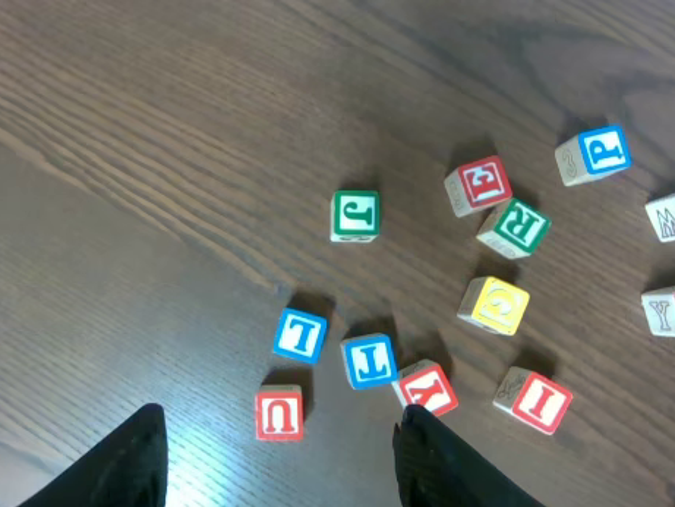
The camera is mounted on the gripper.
Query: Along the viewing direction, how far away is the blue block near (300, 330)?
Result: 31.1 cm
Query: Along the viewing direction, how far away is the cube near (494, 306)?
Result: 30.8 cm
Query: The blue block near (300, 330) — how wide is it in reality?
Result: 3.1 cm
